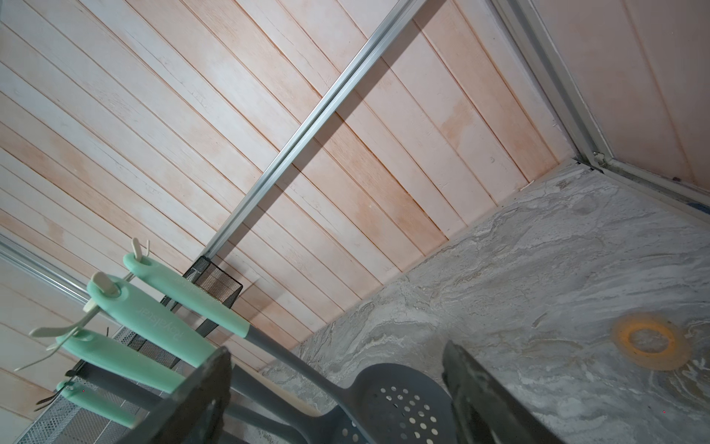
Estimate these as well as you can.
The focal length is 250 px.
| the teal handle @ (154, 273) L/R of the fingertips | Left |
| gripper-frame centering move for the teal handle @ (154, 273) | 0.143 m to the left and 0.031 m down |
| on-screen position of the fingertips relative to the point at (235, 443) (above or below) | Above |
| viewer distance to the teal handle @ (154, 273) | 0.188 m |
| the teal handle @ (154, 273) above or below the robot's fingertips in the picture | Above |
